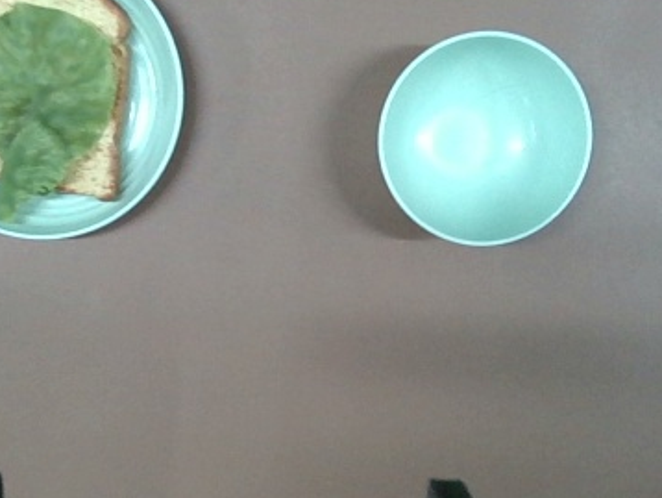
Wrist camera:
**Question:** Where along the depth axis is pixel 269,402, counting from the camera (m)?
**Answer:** Estimated at 0.530 m.

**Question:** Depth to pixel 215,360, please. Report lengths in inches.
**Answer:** Close to 20.6 in.

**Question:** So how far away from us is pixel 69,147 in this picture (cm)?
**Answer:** Maybe 46.3 cm.

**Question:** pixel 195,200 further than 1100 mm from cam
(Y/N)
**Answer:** N

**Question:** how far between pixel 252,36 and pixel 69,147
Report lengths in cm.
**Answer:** ~14.8 cm

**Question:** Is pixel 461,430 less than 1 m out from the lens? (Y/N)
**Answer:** Y

